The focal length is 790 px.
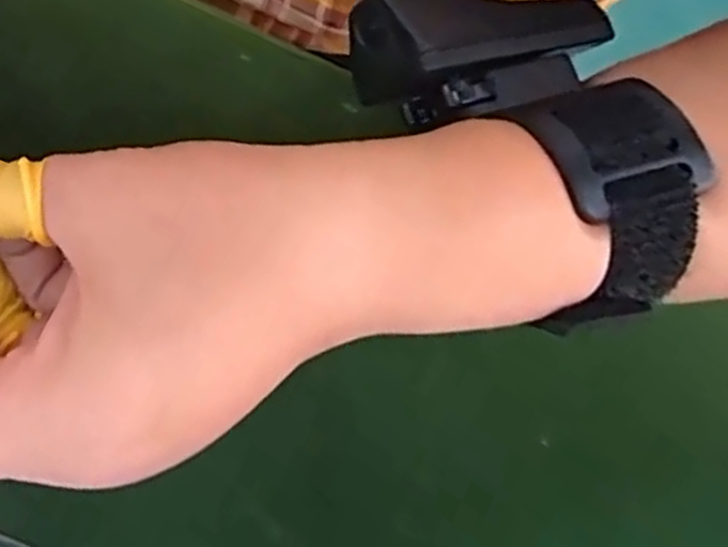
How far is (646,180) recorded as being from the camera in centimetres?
19.2

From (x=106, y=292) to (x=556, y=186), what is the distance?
0.10 meters

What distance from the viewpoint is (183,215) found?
0.535 feet

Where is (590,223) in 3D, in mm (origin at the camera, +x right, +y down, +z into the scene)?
(46, -13, 190)

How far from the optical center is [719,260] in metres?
0.21

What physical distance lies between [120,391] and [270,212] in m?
0.05

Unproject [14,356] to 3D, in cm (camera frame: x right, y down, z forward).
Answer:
(-7.3, 1.8, 15.9)

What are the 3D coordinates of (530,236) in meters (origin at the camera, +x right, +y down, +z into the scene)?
(0.033, -0.010, 0.185)

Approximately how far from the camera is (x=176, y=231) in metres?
0.16

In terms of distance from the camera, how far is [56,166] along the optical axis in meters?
0.17

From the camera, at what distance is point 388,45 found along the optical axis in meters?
0.21

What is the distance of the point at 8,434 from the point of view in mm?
154

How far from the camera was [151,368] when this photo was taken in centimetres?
15.6

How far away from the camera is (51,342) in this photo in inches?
6.24
